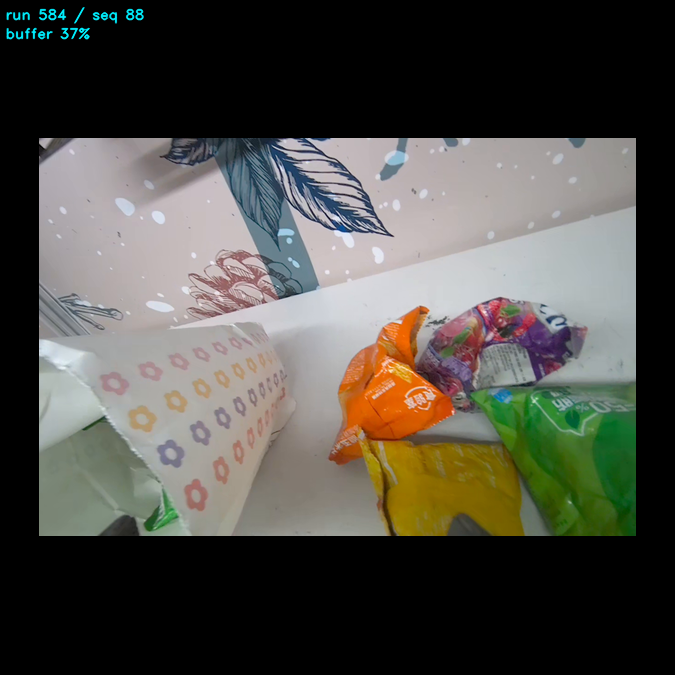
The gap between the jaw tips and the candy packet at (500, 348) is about 23 cm.
